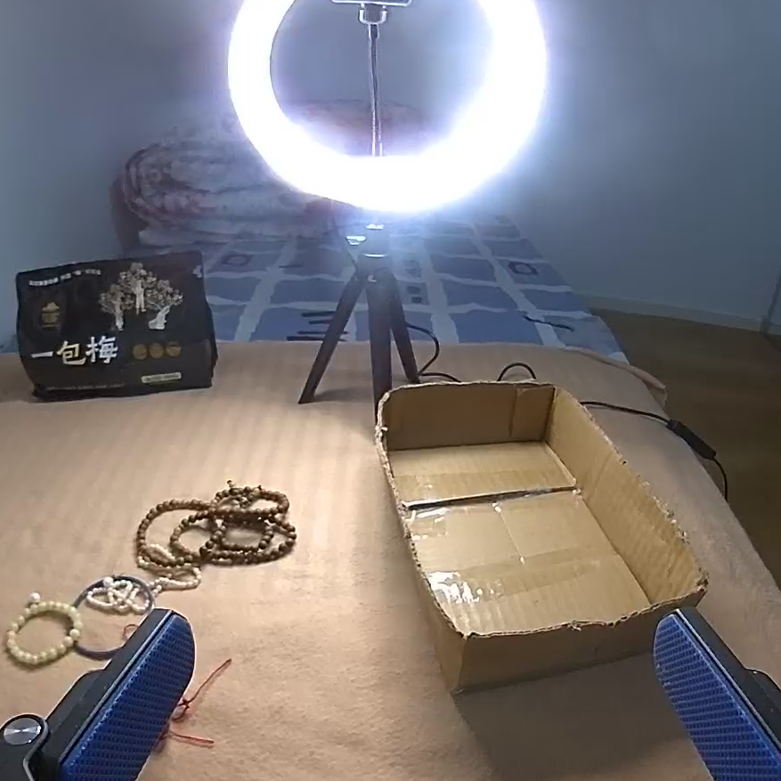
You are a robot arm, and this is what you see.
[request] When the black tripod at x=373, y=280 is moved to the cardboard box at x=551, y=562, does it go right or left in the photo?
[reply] right
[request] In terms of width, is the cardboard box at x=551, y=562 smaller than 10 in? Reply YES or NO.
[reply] YES
